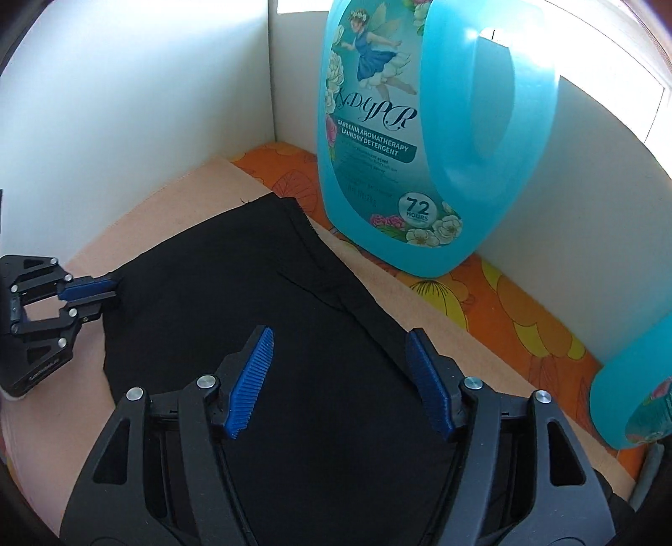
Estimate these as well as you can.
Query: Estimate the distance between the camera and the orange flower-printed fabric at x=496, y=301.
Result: 8.6 inches
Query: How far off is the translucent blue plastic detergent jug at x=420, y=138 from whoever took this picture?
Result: 5.5 inches
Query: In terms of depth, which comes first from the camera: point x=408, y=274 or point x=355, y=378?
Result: point x=355, y=378
